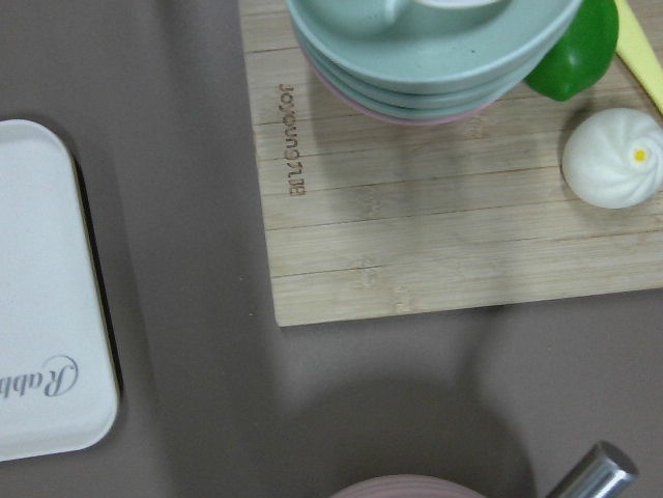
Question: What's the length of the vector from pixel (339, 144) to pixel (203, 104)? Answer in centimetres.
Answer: About 9.7 centimetres.

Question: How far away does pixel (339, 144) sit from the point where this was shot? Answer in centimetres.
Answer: About 30.9 centimetres.

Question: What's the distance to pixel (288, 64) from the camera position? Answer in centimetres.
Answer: About 30.5 centimetres.

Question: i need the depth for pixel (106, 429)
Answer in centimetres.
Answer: About 33.4 centimetres.

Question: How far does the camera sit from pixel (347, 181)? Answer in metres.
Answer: About 0.310 metres.

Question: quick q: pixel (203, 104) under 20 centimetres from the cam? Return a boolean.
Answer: False

